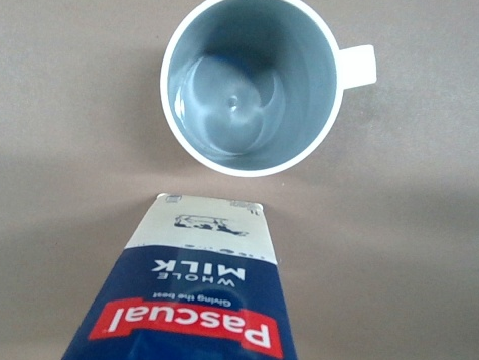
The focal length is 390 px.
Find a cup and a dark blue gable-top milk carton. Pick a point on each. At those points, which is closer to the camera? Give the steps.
Cup: at (256, 71), depth ≈ 25.8 cm
Dark blue gable-top milk carton: at (182, 341), depth ≈ 10.2 cm
Compare the depths: 10.2 < 25.8
Closer: dark blue gable-top milk carton
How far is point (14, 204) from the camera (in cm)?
27.2
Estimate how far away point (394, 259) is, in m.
0.295
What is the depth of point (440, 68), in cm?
26.4
